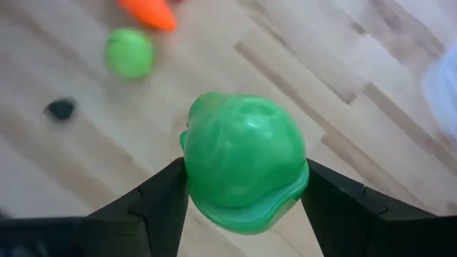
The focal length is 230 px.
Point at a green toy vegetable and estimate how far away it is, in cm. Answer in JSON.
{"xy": [243, 165], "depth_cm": 8.0}
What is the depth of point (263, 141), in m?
0.08
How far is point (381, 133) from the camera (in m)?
0.29
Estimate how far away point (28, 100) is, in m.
0.27
